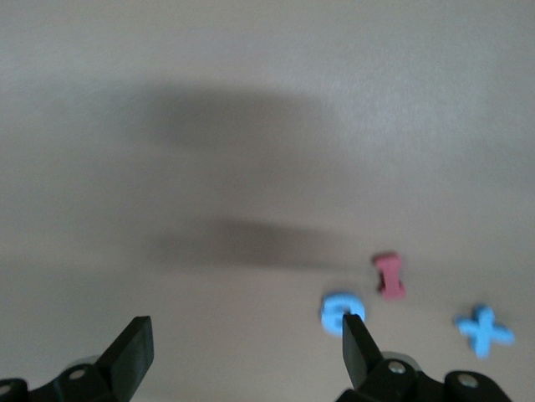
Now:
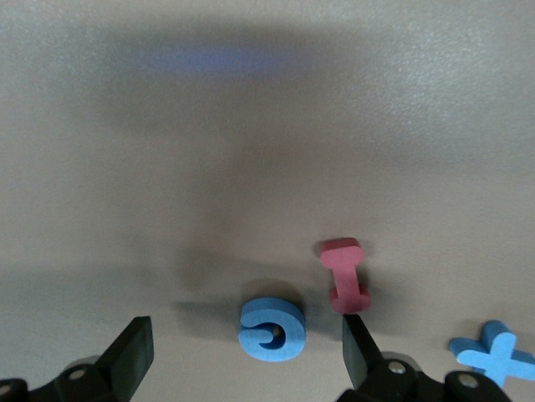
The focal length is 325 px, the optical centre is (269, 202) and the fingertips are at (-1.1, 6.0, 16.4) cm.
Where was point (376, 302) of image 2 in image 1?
[409, 293]
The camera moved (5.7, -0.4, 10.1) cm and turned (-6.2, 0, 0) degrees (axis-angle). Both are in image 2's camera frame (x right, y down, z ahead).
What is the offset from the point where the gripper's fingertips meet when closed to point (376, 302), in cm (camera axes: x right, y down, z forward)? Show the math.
Same point in image 1: (409, 293)
Lens distortion: small
Without the rotation = (409, 293) rotated by (6.2, 0, 0) degrees = (406, 256)
Shift in y = 256 - 302 = -46 px
Pixels from centre = 256 - 202 = 54 px
Depth = (focal length * move down - pixels from centre * move ahead) / shift = (325 * (-0.4) - 54 * 10.1) / (-46) = (-130 - 545.4) / (-46) = -675.4 / (-46) = 14.7 cm
Right of the camera = (x - centre x) * depth / focal length = (376 - 269) * 14.7 / 325 = 4.8 cm
Down from the camera = (y - centre y) * depth / focal length = (302 - 202) * 14.7 / 325 = 4.5 cm
From the fingertips = (right, down, depth) - fingertips = (4.8, 4.5, 14.7) - (-1.1, 6.0, 16.4) = (5.9, -1.5, -1.7) cm
Between the fingers? no
